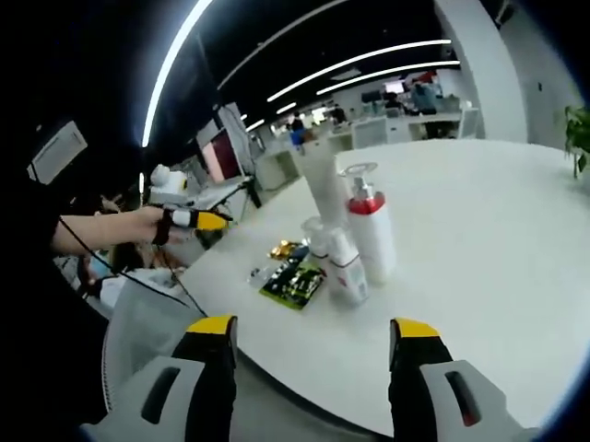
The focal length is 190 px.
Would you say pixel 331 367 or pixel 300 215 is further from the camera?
pixel 300 215

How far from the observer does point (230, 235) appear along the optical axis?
2.159 feet

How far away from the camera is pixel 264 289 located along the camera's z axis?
0.339m

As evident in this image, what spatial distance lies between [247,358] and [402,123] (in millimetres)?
2542

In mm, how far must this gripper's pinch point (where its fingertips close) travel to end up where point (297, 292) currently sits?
183

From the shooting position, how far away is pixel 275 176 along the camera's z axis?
3.807m

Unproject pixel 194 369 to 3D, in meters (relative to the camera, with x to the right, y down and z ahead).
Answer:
(-0.045, 0.057, 0.052)

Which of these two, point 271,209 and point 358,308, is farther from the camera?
point 271,209

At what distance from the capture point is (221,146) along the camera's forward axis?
731 millimetres

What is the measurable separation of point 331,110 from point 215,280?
5.344 m

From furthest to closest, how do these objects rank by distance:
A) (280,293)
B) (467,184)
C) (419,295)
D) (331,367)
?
1. (467,184)
2. (280,293)
3. (419,295)
4. (331,367)

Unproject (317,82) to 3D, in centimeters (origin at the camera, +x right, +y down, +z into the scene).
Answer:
(29.5, -390.3, 411.0)

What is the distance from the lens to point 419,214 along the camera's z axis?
0.357 metres

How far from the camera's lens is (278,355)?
213 mm

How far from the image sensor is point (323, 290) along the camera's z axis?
0.952ft

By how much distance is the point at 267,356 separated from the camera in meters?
0.215

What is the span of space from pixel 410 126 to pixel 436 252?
2396 mm

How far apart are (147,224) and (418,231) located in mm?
503

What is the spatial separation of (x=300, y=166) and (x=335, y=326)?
308.8 centimetres

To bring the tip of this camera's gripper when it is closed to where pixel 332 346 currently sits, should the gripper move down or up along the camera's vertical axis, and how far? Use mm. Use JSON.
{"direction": "down", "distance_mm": 90}

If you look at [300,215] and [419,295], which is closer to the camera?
[419,295]

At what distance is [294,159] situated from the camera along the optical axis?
307.7cm

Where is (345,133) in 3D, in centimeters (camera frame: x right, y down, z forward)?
(53.9, -132.2, 243.1)

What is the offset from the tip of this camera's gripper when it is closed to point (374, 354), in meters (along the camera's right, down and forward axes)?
(0.065, 0.087, 0.045)

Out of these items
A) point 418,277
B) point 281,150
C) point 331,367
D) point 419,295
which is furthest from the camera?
point 281,150

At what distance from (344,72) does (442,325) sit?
568.1 cm

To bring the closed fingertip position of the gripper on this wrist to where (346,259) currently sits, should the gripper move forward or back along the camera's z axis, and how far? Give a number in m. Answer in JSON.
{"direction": "forward", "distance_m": 0.075}
